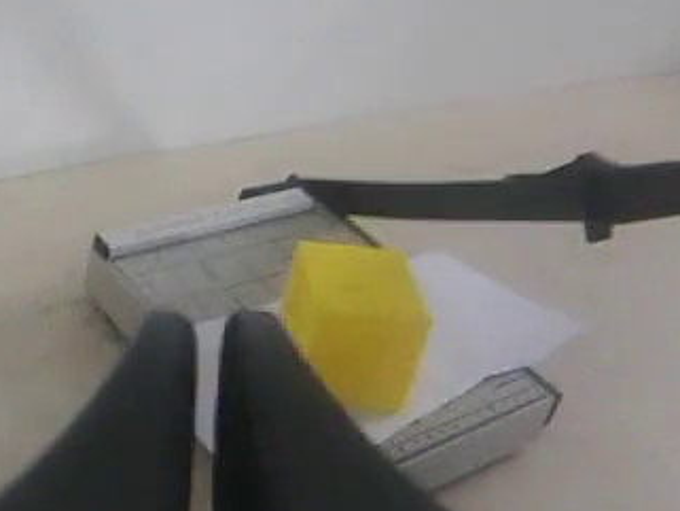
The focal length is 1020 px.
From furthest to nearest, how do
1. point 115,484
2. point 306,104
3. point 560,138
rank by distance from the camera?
point 560,138
point 306,104
point 115,484

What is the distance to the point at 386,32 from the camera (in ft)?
2.911

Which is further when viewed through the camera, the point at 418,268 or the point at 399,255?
the point at 418,268

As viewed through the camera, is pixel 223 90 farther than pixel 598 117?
No

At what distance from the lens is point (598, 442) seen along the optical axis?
2.108ft

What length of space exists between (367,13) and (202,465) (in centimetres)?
77.7

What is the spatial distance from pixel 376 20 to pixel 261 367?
2.619 feet

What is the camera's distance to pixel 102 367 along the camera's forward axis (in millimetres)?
584

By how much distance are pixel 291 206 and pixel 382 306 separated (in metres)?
0.184

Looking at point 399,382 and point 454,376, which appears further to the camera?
point 454,376

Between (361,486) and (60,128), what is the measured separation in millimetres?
683

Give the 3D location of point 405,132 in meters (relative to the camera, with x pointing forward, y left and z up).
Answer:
(0.928, -0.059, 0.111)

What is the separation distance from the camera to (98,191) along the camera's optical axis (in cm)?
73.4

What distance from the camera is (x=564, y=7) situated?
1.028 m

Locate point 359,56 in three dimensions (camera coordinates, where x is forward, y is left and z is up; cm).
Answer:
(88.2, -1.7, 17.3)

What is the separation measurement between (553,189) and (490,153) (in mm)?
360

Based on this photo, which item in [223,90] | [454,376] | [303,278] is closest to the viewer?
[303,278]

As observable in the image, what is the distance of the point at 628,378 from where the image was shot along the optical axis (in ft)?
2.306

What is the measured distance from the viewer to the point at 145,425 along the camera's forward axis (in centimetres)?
8.8

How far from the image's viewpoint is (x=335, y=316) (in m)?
0.516

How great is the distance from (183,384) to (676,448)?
604mm

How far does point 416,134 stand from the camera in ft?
3.060

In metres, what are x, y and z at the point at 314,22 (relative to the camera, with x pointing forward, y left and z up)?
(0.824, 0.020, 0.190)
